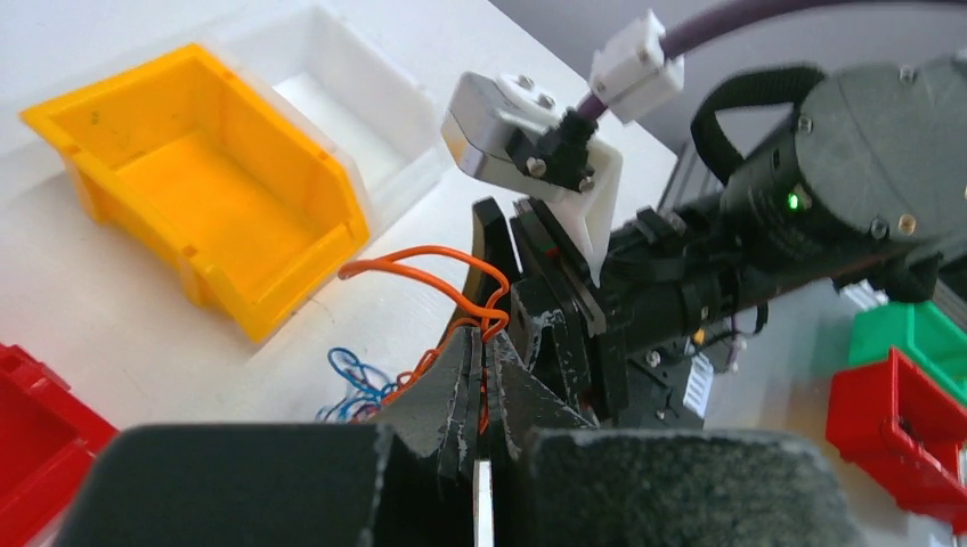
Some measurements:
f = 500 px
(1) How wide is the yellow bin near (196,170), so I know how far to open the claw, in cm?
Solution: 12.5 centimeters.
